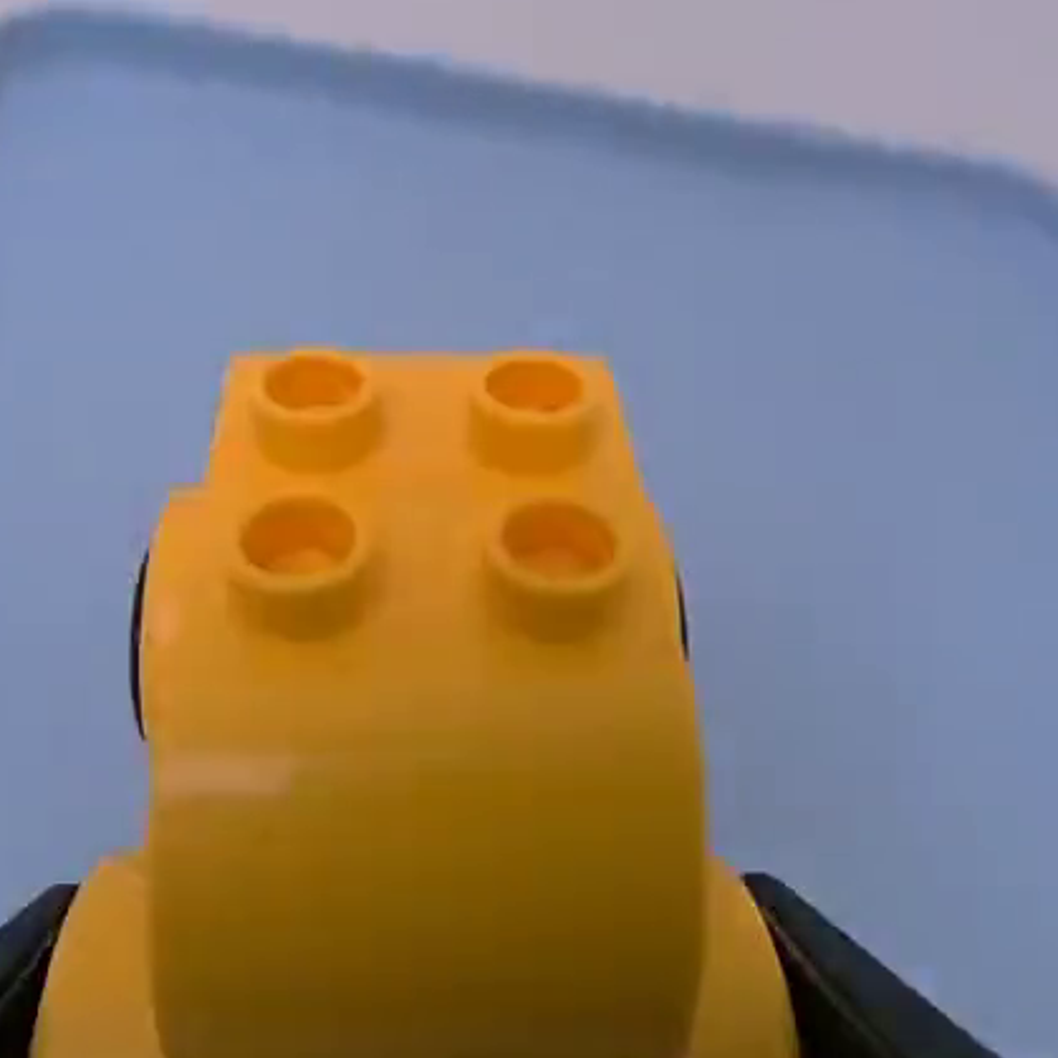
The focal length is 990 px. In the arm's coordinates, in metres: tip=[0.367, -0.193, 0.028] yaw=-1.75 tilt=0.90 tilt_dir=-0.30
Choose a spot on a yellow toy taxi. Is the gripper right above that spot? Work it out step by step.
Yellow toy taxi: at (425, 892)
Where the gripper would land: (421, 937)
Offset right in the image ≈ -0.005 m
Offset up in the image ≈ -0.001 m
Image right, in the arm's axes = (cos(yaw), sin(yaw)) = (cos(-1.75), sin(-1.75)) = (-0.178, -0.984)
Image up, in the arm's axes = (-sin(yaw), cos(yaw)) = (0.984, -0.178)
Move = offset right * image right + offset up * image up = -0.005 * (-0.178, -0.984) + (-0.001) * (0.984, -0.178) = (0.000, 0.005) m
Target = tip + move = (0.367, -0.193) + (0.000, 0.005) = (0.367, -0.188) m
Length of the move = sqrt(0.000^2 + 0.005^2) = 0.005 m
Lined up (within 0.02 m)? 0.005 < 0.02, so yes
